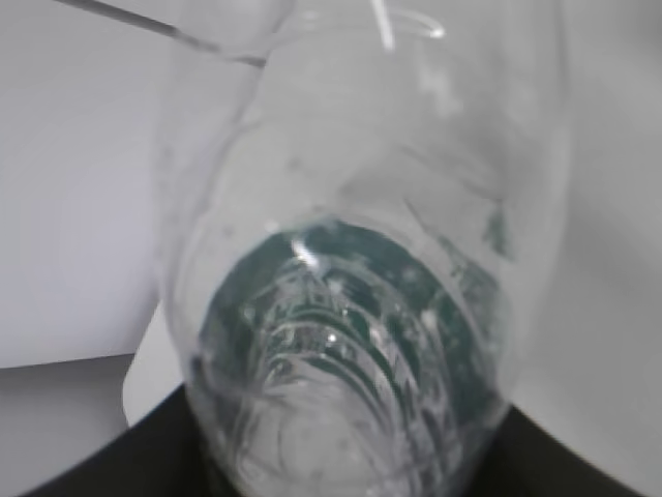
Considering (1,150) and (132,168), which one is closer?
(1,150)

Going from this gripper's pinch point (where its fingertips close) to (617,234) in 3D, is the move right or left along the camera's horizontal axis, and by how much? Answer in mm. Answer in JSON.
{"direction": "right", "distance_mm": 128}

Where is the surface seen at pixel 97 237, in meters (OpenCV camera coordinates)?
(-0.210, 0.006, 0.462)

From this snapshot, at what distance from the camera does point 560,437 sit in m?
0.25

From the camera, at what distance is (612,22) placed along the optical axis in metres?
0.24

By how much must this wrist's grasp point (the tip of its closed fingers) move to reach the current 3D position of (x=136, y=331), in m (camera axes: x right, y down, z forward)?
(-0.218, 0.079, 0.445)

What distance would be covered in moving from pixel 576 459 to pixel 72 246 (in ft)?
1.52

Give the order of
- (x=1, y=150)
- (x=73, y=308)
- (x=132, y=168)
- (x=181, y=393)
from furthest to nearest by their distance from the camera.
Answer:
(x=73, y=308)
(x=132, y=168)
(x=1, y=150)
(x=181, y=393)

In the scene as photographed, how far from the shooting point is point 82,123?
0.39m

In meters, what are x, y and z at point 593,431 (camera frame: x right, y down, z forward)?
(0.121, 0.092, 0.236)

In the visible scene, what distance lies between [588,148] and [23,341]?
1.649 feet

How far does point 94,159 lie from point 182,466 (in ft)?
1.28

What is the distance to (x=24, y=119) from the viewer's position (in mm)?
366

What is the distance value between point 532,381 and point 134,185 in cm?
35.3

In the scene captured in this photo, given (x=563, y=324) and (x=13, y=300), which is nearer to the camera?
(x=563, y=324)

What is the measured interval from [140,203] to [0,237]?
11.0cm

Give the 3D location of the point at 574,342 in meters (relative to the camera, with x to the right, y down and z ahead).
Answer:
(0.116, 0.053, 0.245)

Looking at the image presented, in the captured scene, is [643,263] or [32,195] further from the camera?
[32,195]

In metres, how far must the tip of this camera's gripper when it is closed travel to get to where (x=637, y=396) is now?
0.17

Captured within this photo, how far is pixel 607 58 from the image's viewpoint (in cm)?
24.0

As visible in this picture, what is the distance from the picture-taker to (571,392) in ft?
0.80

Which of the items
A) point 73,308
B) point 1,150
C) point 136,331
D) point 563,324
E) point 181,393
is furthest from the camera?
point 136,331

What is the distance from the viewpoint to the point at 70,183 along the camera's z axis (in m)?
0.41

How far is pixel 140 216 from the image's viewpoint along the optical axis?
47.2 centimetres

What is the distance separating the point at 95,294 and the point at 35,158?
164 mm

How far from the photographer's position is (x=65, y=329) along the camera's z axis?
1.672ft

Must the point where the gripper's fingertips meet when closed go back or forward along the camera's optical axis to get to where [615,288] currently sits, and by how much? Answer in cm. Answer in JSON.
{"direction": "forward", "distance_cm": 11.2}
